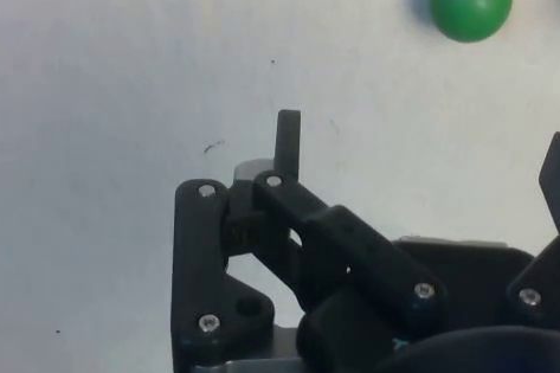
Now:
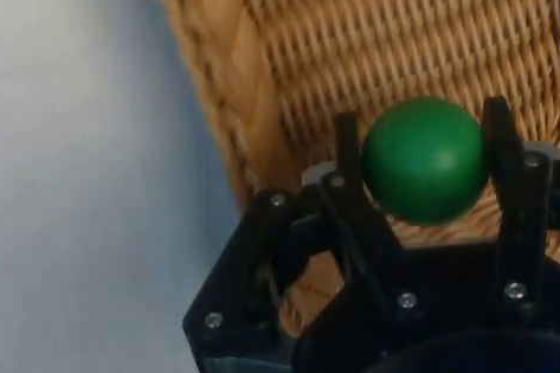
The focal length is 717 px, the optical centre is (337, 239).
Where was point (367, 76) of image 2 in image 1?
out of view
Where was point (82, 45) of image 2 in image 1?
out of view
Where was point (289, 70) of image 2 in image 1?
out of view
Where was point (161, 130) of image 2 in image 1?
out of view
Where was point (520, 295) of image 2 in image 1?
moved
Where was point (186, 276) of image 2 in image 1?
out of view
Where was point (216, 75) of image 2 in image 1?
out of view
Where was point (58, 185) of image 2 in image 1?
out of view
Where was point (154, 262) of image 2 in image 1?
out of view
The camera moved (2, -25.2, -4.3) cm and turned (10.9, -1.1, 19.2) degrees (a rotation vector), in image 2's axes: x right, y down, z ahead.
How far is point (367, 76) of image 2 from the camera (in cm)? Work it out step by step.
In image 1: out of view, so can't triangulate
Estimated depth ≈ 31.0 cm
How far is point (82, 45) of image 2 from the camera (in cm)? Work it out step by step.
In image 1: out of view, so can't triangulate
Estimated depth ≈ 29.4 cm
